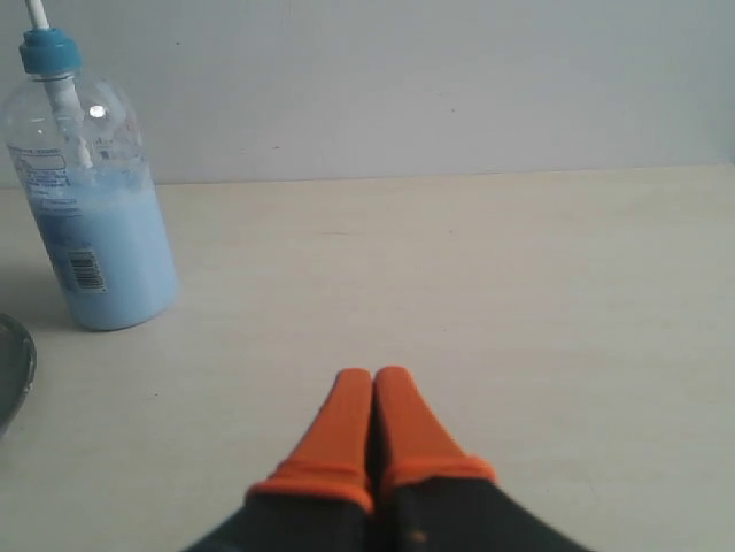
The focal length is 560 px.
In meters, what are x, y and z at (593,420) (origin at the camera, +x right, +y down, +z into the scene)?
(0.143, 0.104, 0.359)

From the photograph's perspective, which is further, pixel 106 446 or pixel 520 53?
pixel 520 53

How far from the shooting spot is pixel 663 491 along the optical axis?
31.5cm

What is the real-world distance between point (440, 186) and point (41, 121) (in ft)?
1.372

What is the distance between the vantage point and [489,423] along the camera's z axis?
1.177 ft

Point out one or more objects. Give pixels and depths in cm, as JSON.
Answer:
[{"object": "blue bottle", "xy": [99, 219], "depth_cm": 41.1}]

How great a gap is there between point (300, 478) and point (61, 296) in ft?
1.640

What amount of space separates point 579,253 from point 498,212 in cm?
10.6

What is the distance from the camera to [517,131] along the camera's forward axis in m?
0.667

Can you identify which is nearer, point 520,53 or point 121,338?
point 121,338

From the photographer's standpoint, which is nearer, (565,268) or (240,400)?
(240,400)

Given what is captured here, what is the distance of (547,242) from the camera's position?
21.65 inches

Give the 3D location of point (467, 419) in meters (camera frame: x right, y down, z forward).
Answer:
(0.065, 0.105, 0.363)

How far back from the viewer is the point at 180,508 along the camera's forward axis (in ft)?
1.036

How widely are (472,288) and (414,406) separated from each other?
39.8 centimetres

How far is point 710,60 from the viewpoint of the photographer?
0.619 m

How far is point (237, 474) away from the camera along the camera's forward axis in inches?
13.15

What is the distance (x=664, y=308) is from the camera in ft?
1.490
